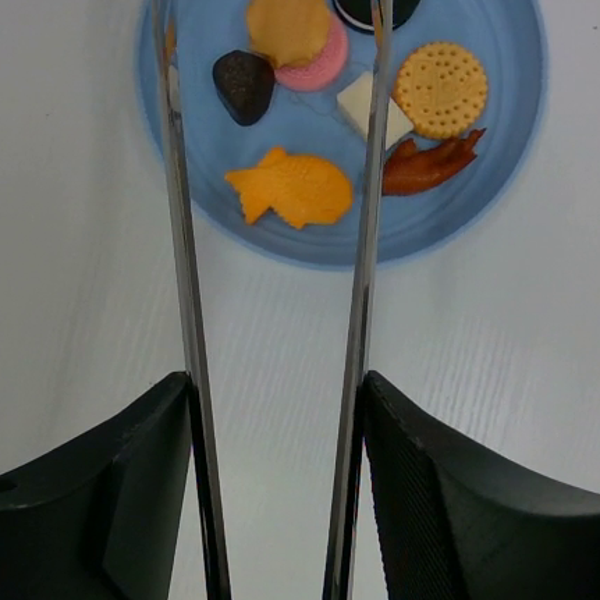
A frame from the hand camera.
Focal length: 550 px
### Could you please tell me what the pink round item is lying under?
A tan, roundish piece

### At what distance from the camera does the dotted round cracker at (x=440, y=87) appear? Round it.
27 cm

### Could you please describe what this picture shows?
A gripper with two long, thin metal fingers reaches over a blue plate holding an assortment of small food-like items on a pale surface.

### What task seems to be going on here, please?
The gripper seems to be about to pick up a small item from the plate.

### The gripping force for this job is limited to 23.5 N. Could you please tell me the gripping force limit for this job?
23.5 N

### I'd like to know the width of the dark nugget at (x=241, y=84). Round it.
3 cm

